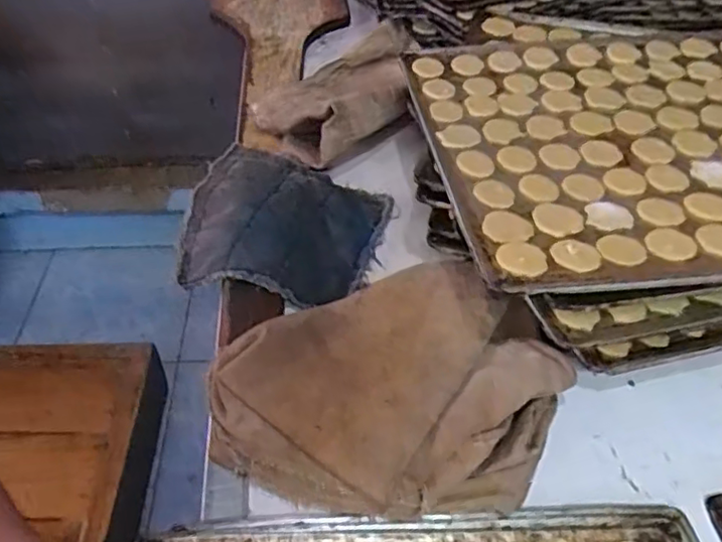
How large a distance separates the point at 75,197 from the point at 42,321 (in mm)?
314

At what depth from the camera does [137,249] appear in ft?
5.324

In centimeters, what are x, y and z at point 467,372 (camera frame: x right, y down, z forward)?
(7.4, 7.1, 44.3)

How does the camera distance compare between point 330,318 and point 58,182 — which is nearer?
point 330,318

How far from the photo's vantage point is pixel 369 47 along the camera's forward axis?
72.6 cm

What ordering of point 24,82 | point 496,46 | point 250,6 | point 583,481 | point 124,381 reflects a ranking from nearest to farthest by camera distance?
point 583,481
point 496,46
point 250,6
point 124,381
point 24,82

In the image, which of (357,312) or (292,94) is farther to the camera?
(292,94)

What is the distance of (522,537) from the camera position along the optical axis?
1.263ft

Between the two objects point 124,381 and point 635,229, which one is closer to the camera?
point 635,229

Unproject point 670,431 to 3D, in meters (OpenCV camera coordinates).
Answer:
(0.221, 0.116, 0.464)

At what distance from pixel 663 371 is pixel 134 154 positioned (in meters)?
1.255

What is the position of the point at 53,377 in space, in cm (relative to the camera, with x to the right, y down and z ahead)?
(-60.1, 20.8, 116.7)

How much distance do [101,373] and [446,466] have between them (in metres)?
0.975

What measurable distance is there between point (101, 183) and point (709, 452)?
1342 mm

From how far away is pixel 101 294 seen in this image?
1531 millimetres

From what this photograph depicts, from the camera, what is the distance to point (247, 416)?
1.372ft

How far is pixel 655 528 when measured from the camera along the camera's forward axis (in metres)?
0.400

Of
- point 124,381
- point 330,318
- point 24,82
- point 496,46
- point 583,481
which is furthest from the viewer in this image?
point 24,82

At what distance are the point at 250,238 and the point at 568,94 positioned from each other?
31.7 cm

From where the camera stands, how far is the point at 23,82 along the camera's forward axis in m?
1.351

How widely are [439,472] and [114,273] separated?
4.523 ft

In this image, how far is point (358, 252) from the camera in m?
0.563

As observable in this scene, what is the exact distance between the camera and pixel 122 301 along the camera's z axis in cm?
151.5
